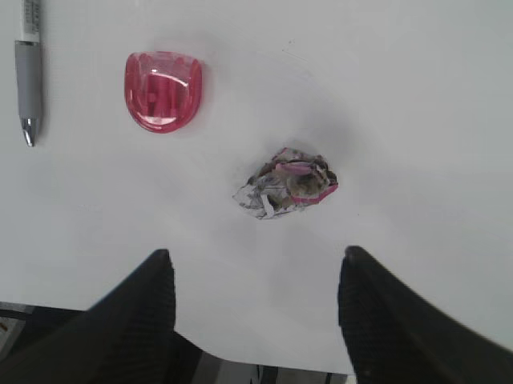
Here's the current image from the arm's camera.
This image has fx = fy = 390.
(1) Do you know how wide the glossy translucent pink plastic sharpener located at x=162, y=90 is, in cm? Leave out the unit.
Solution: 3.9
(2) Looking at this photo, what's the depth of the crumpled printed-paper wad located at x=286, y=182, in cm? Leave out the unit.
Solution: 19.8
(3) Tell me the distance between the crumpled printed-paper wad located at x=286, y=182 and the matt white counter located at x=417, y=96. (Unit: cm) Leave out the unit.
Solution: 8.2
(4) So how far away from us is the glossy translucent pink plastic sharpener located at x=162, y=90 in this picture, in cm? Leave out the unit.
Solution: 19.7
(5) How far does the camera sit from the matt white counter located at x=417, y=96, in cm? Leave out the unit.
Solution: 20.5
